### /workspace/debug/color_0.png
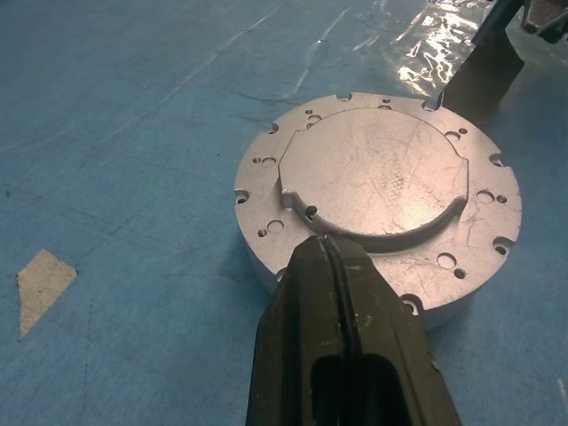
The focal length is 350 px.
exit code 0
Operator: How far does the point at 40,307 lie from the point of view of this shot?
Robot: 137 millimeters.
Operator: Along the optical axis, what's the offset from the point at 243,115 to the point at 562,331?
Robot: -82 millimeters.
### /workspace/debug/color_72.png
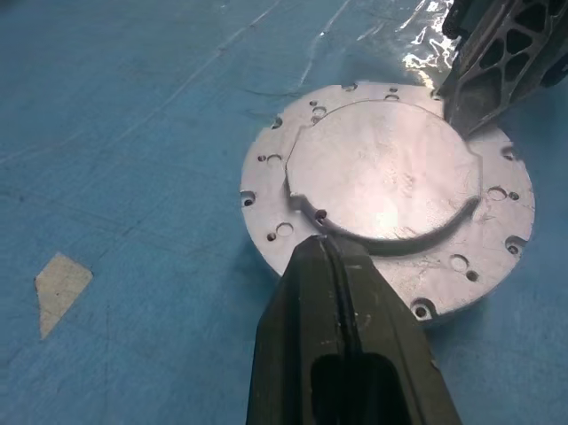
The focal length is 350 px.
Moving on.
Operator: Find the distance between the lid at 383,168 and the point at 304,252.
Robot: 46 millimeters.
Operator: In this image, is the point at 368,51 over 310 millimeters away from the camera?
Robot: No.
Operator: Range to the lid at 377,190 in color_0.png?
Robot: 111 millimeters.
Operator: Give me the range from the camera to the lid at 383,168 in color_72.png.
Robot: 113 millimeters.
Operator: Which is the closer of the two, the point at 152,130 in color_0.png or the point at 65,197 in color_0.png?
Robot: The point at 65,197 in color_0.png.
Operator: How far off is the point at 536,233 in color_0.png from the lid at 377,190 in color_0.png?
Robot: 88 millimeters.
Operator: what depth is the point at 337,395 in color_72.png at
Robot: 62 millimeters.
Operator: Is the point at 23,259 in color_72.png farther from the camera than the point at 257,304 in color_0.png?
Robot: Yes.
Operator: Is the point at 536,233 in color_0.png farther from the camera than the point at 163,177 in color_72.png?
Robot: No.
